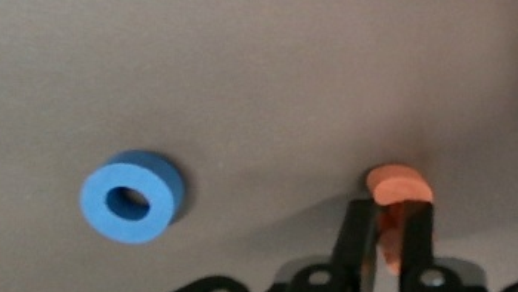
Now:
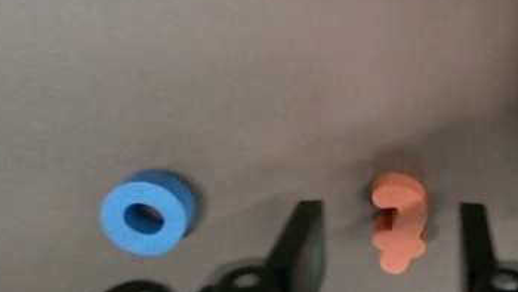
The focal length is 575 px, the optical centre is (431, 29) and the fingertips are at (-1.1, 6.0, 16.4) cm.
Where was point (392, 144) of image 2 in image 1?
[397, 135]
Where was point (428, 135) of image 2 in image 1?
[437, 127]
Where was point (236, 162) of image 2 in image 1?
[227, 143]
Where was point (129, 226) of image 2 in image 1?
[112, 211]
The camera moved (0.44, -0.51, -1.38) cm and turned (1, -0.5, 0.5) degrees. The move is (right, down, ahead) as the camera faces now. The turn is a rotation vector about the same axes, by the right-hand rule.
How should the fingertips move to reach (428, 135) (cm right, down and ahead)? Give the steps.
In image 1: (437, 127)
Lens distortion: small
Corrected for the turn = (437, 127) rotated by (-1, 0.5, -0.5) degrees = (443, 137)
Disparity in x = 443 − 428 = 15 px
Pixels from centre = 443 − 431 = 12 px
Depth = (focal length × move right − pixels from centre × move ahead) ÷ disparity = (575 × 0.44 − 12 × (-1.38)) ÷ 15 = (253 − (-16.56)) ÷ 15 = 269.56 ÷ 15 = 18.0 cm
Right of the camera = (x − centre x) × depth ÷ focal length = (428 − 431) × 18.0 ÷ 575 = -0.1 cm
Down from the camera = (y − centre y) × depth ÷ focal length = (135 − 29) × 18.0 ÷ 575 = 3.3 cm
Offset = (right, down, depth) − fingertips = (-0.1, 3.3, 18.0) − (-1.1, 6.0, 16.4) = (1.0, -2.7, 1.6) cm
Between the fingers? no
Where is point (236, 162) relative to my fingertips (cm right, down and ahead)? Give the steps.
In image 1: (227, 143)
Lens distortion: small
Corrected for the turn = (227, 143) rotated by (-1, 0.5, -0.5) degrees = (233, 155)
Disparity in y = 155 − 162 = -7 px, too small to triangulate
Estimated depth ≈ 17.3 cm
Right of the camera = (x − centre x) × depth ÷ focal length = (236 − 431) × 17.3 ÷ 575 = -5.9 cm
Down from the camera = (y − centre y) × depth ÷ focal length = (162 − 29) × 17.3 ÷ 575 = 4.0 cm
Offset = (right, down, depth) − fingertips = (-5.9, 4.0, 17.3) − (-1.1, 6.0, 16.4) = (-4.8, -2.0, 0.9) cm
Between the fingers? no
